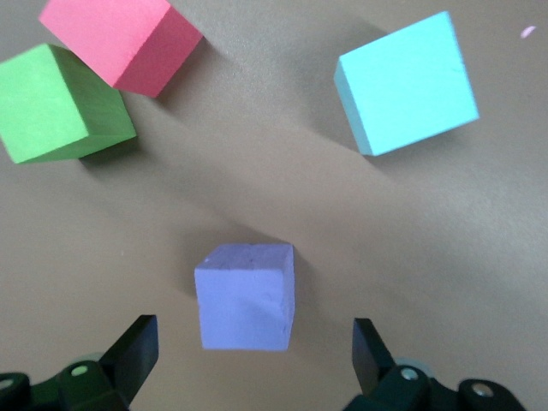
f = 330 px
Relative to my fingers, the loose purple cube at <245, 295> is on my left.
From the lens, the loose purple cube at <245, 295> is about 22.0 centimetres away.
